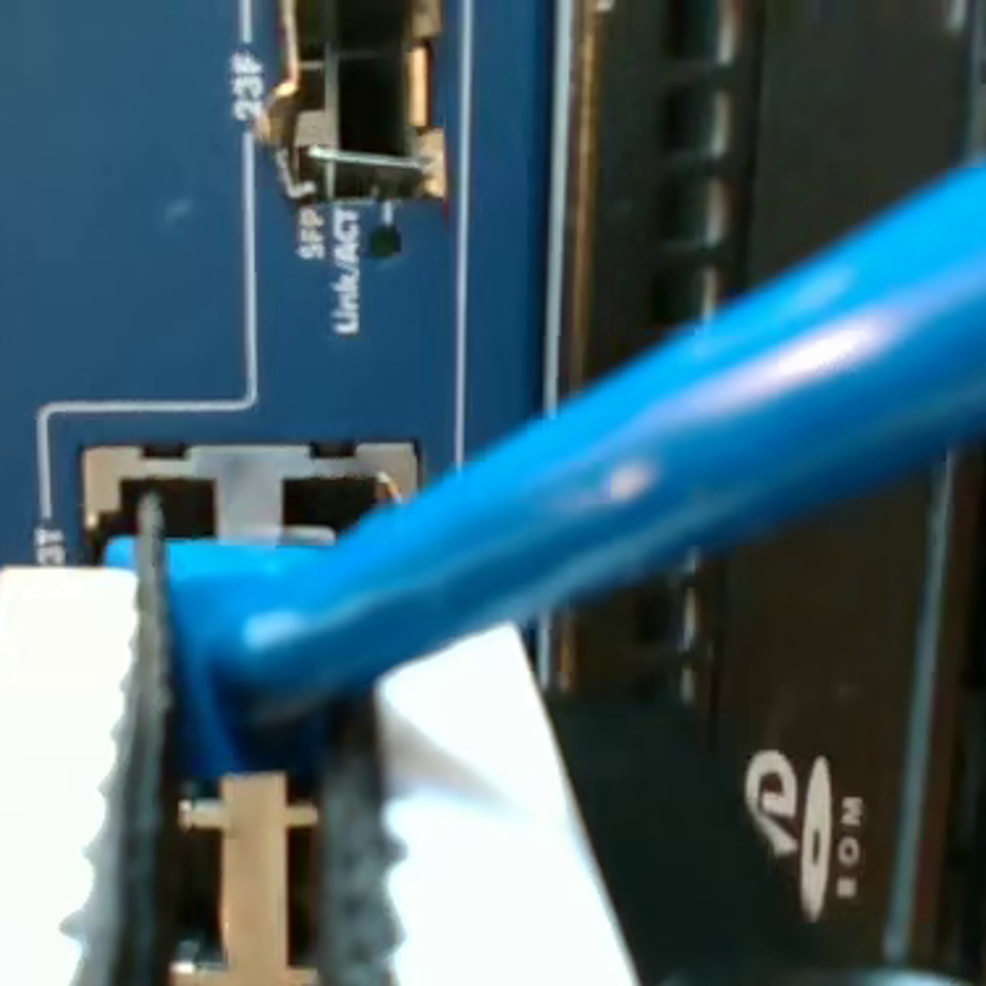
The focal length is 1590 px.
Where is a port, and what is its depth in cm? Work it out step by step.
Location: (347, 116)
Edge pixels: (268, 100), (431, 100)
Apparent span = 431 - 268 = 163 px
Physical span: about 1.2 cm
Depth = focal length * physical span / apparent span = 1590 * 1.2 / 163 = 11.7 cm
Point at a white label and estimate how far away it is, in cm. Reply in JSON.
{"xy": [803, 824], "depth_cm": 11.9}
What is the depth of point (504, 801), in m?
0.084
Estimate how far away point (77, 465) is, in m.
0.122
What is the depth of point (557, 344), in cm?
11.7
